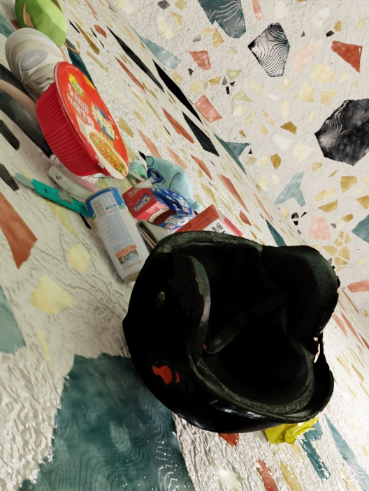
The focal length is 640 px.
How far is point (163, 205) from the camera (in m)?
1.21
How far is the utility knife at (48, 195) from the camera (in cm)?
89.1
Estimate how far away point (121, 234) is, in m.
0.90
